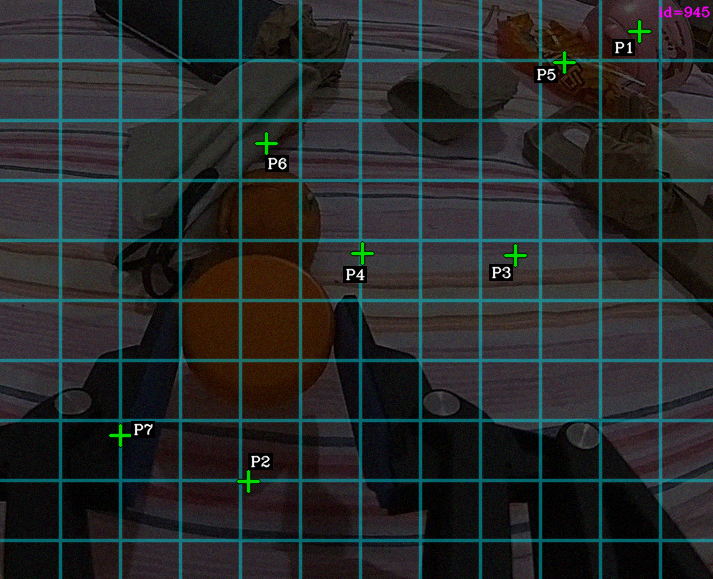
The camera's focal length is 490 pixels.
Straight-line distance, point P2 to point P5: 28.0 cm.
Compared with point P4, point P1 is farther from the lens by 6.3 cm.
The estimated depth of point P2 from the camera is 12.6 cm.
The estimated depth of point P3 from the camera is 19.1 cm.
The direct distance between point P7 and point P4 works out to 12.4 cm.
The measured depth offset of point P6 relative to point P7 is 8.5 cm.
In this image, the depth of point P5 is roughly 26.0 cm.
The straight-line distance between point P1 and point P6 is 26.0 cm.
